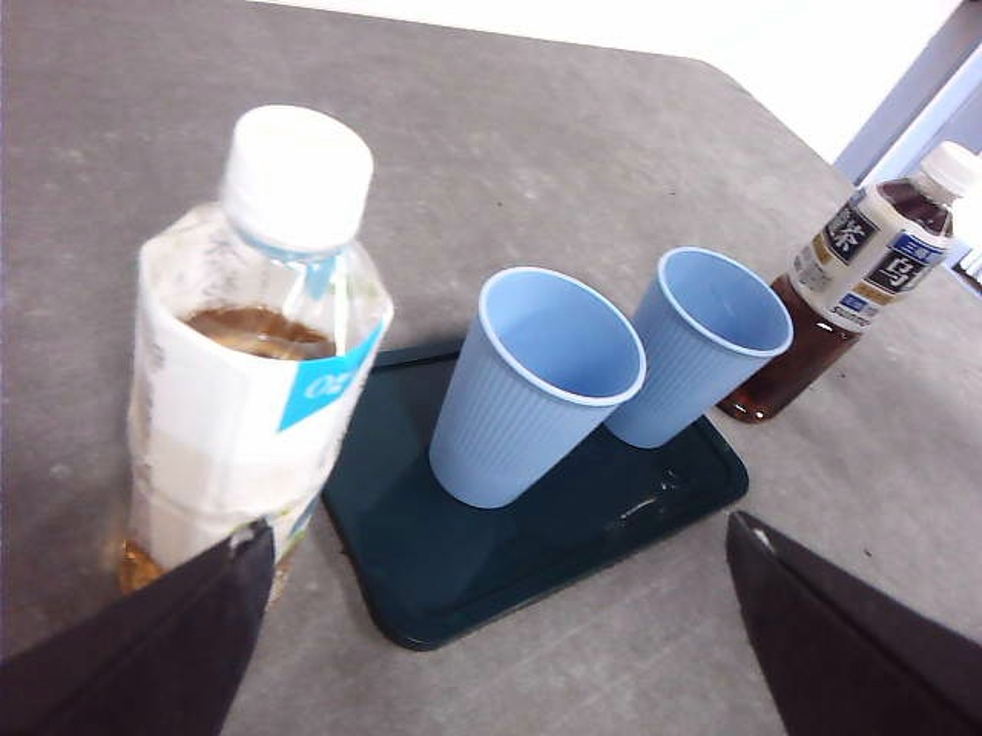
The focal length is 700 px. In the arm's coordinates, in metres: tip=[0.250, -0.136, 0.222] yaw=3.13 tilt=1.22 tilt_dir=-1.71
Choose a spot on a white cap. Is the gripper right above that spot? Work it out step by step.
White cap: pixel (298, 167)
Spot straight below the gripper: below the picture
Error right in the picture: about -0.054 m
Error up in the picture: about 0.067 m
Picture right, in the arm's axes = (cos(yaw), sin(yaw)) = (cos(3.13), sin(3.13)) = (-1.000, 0.012)
Picture up, in the arm's axes = (-sin(yaw), cos(yaw)) = (-0.012, -1.000)
Move = error right * picture right + error up * picture up = -0.054 * (-1.000, 0.012) + 0.067 * (-0.012, -1.000) = (0.053, -0.068) m
Goal = tip + move = (0.250, -0.136) + (0.053, -0.068) = (0.303, -0.204) m
Distance to move = sqrt(0.053^2 + (-0.068)^2) = 0.086 m
Lined up (within 0.02 m)? 0.086 >= 0.02, so no
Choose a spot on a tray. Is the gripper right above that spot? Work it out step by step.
Tray: pixel (445, 566)
Spot straight below the gripper: below the picture
Error right in the picture: about 0.036 m
Error up in the picture: about 0.115 m
Picture right, in the arm's axes = (cos(yaw), sin(yaw)) = (cos(3.13), sin(3.13)) = (-1.000, 0.012)
Picture up, in the arm's axes = (-sin(yaw), cos(yaw)) = (-0.012, -1.000)
Move = error right * picture right + error up * picture up = 0.036 * (-1.000, 0.012) + 0.115 * (-0.012, -1.000) = (-0.037, -0.115) m
Goal = tip + move = (0.250, -0.136) + (-0.037, -0.115) = (0.213, -0.251) m
Distance to move = sqrt((-0.037)^2 + (-0.115)^2) = 0.121 m
Lined up (within 0.02 m)? 0.121 >= 0.02, so no
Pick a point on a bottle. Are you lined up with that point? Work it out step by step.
Bottle: pixel (887, 236)
Spot straight below the gripper: below the picture
Error right in the picture: about 0.226 m
Error up in the picture: about 0.255 m
Picture right, in the arm's axes = (cos(yaw), sin(yaw)) = (cos(3.13), sin(3.13)) = (-1.000, 0.012)
Picture up, in the arm's axes = (-sin(yaw), cos(yaw)) = (-0.012, -1.000)
Move = error right * picture right + error up * picture up = 0.226 * (-1.000, 0.012) + 0.255 * (-0.012, -1.000) = (-0.229, -0.252) m
Goal = tip + move = (0.250, -0.136) + (-0.229, -0.252) = (0.021, -0.388) m
Distance to move = sqrt((-0.229)^2 + (-0.252)^2) = 0.341 m
Lined up (within 0.02 m)? 0.341 >= 0.02, so no
